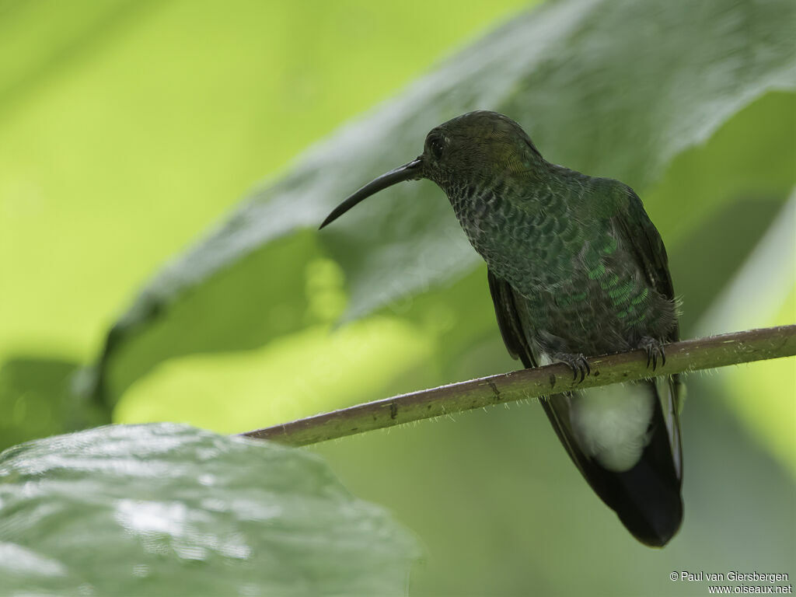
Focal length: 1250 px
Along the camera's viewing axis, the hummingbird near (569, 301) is 24.8 cm out.
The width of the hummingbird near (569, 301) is 3.6 cm.
